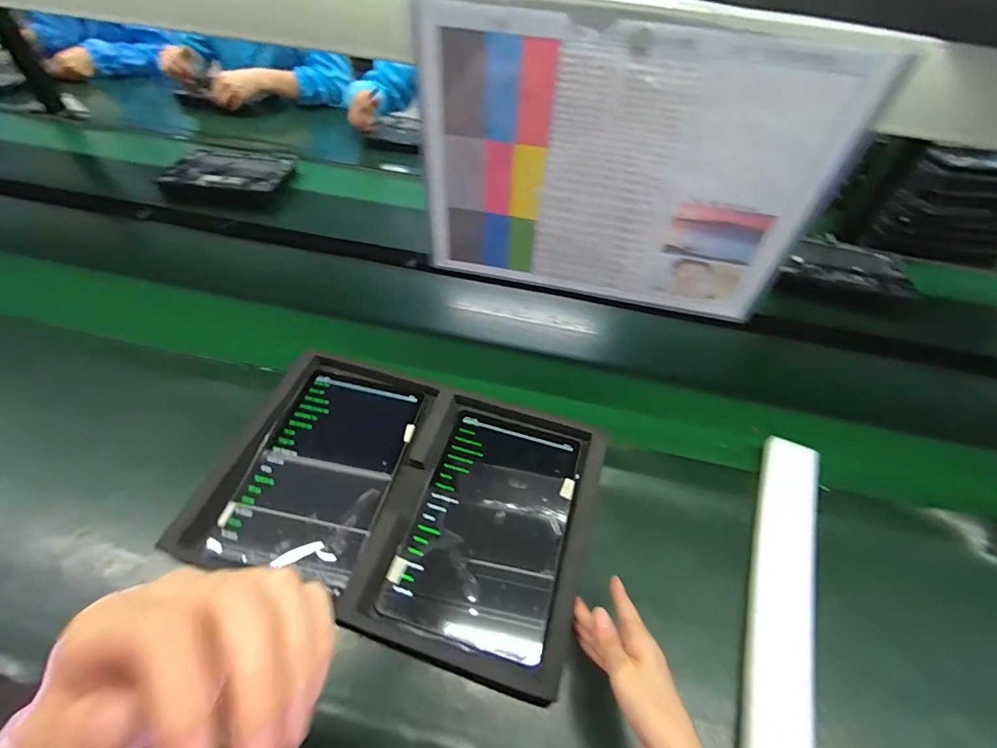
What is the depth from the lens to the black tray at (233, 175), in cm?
99.9
